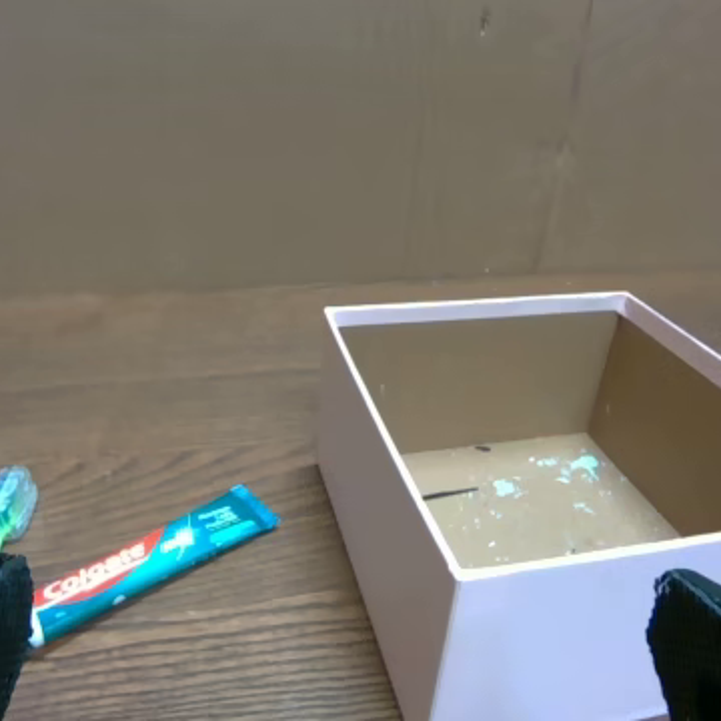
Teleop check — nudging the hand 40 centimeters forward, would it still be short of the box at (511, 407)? No
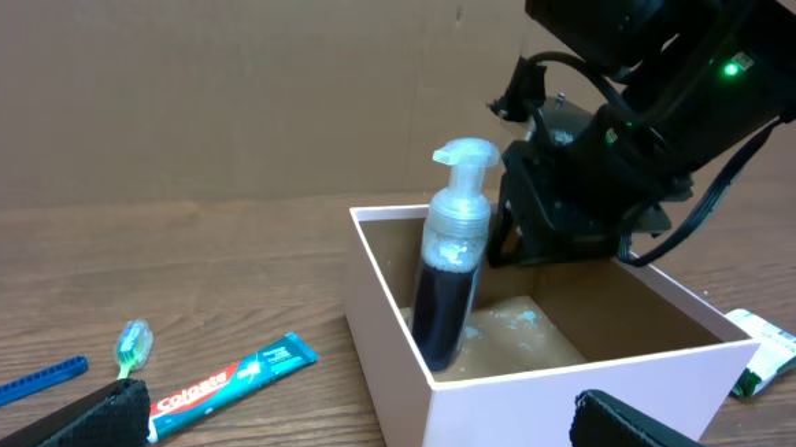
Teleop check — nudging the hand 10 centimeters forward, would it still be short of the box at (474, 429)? No
